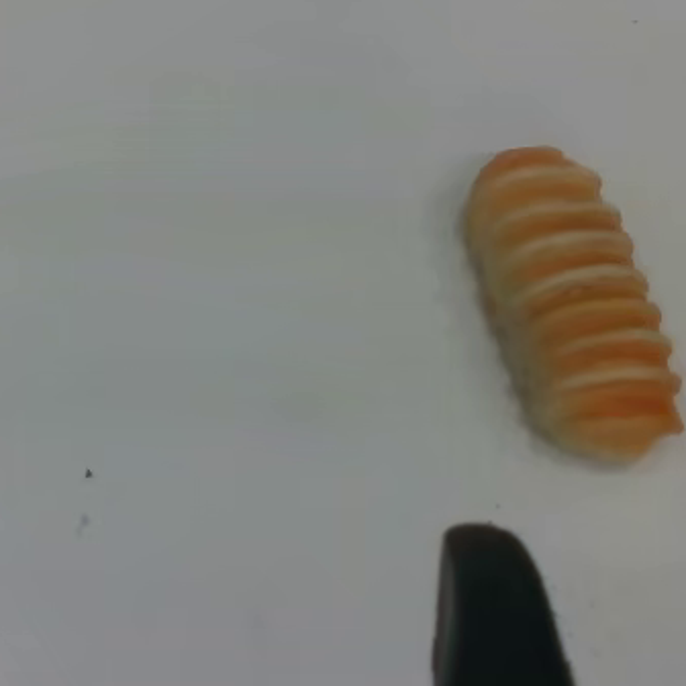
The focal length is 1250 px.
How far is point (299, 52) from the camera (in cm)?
62.1
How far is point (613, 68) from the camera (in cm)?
61.3
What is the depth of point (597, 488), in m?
0.509
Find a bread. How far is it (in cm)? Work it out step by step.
Location: (572, 315)
Edge pixels: (507, 152), (632, 458)
Apparent size = √((632 − 507)² + (458 − 152)²) = 331 px
Real size ≈ 14.4 cm
Distance from the camera = focal length × real size / apparent size = 1250 × 14.4 / 331 = 54.4 cm
